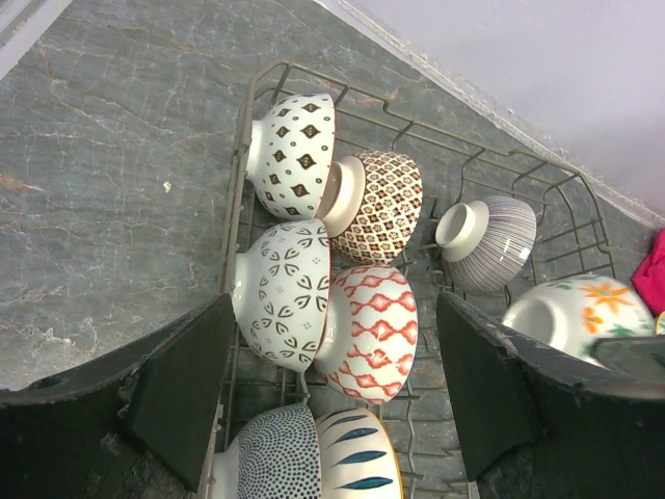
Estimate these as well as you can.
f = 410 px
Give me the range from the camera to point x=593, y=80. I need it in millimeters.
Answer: 521 mm
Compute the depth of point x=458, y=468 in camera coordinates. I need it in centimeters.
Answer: 40.9 cm
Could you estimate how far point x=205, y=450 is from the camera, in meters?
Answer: 0.115 m
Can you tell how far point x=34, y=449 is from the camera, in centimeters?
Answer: 5.4 cm
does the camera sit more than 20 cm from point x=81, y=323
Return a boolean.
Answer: true
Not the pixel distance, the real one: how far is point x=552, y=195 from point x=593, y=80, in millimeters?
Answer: 172 mm
